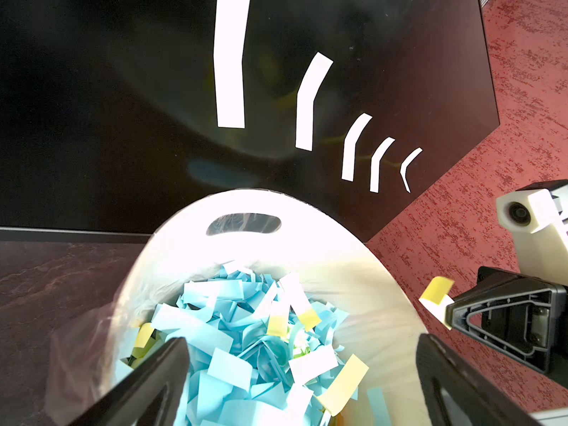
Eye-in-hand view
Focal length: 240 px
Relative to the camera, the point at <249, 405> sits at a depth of 18.4cm.
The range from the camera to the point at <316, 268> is 30.9cm.
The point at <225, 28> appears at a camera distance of 15.5cm.
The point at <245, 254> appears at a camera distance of 29.0cm.
